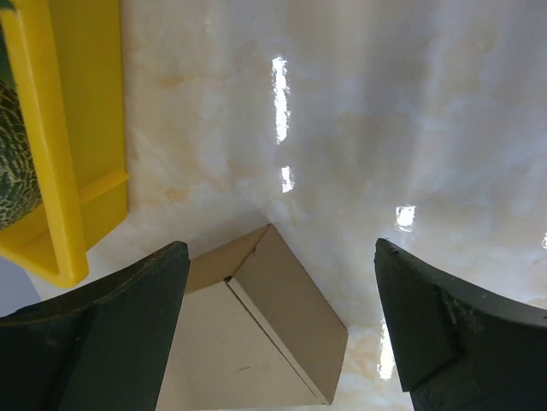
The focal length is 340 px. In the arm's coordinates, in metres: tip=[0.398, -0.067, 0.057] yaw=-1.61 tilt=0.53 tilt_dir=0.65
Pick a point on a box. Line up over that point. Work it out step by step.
Box: pixel (259, 342)
Where the gripper would land: (307, 208)
Gap right in the picture ~ -0.010 m
Gap up in the picture ~ -0.056 m
Picture right, in the arm's axes = (cos(yaw), sin(yaw)) = (cos(-1.61), sin(-1.61)) = (-0.039, -0.999)
Picture up, in the arm's axes = (-sin(yaw), cos(yaw)) = (0.999, -0.039)
Move = gap right * picture right + gap up * picture up = -0.010 * (-0.039, -0.999) + (-0.056) * (0.999, -0.039) = (-0.056, 0.012) m
New position = tip + move = (0.398, -0.067) + (-0.056, 0.012) = (0.342, -0.055) m
Distance to move = sqrt((-0.056)**2 + 0.012**2) = 0.057 m
Already lined up (within 0.02 m)? 0.057 >= 0.02, so no
